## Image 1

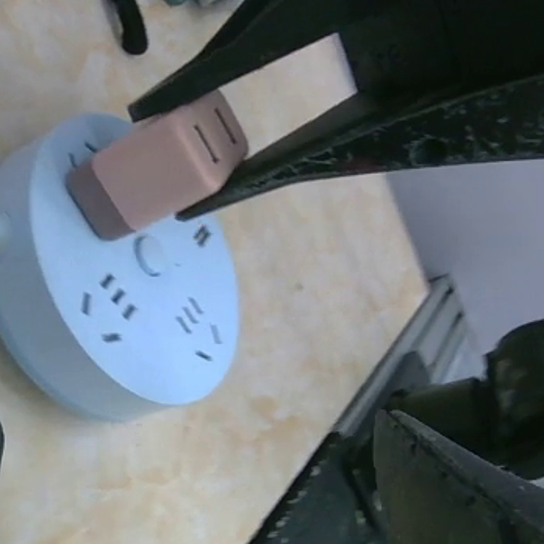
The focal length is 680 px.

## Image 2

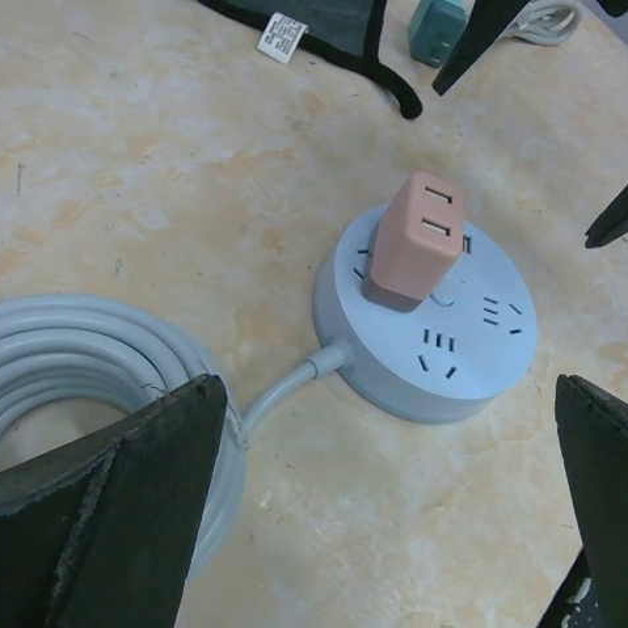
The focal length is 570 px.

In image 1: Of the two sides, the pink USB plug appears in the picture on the left.
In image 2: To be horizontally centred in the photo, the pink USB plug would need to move left.
